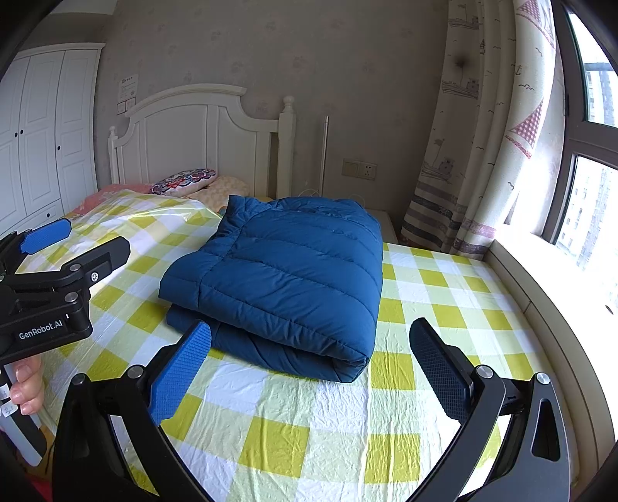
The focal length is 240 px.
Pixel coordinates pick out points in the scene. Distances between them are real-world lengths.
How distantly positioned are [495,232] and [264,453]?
2.081 feet

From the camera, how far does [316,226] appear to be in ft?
1.040

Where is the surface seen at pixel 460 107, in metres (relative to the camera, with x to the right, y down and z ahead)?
(0.558, -0.560, 0.628)

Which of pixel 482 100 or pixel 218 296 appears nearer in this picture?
pixel 218 296

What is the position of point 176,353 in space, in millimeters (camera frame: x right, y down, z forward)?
(-52, 37, 75)

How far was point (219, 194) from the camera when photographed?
1.006m

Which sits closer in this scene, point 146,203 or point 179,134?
point 146,203

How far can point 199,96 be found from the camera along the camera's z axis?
3.244ft

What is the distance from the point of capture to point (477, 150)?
1.760ft

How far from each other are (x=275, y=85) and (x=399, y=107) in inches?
24.48

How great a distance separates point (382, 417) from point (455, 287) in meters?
0.307

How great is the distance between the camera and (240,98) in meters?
1.011

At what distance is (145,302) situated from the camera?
30.0 centimetres

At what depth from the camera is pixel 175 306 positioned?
0.841ft

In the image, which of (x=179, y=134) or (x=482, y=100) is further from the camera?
(x=179, y=134)

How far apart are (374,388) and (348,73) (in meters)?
1.224

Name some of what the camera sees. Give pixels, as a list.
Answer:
- window sill [548, 293]
- white wardrobe [34, 135]

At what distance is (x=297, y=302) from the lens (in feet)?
0.702
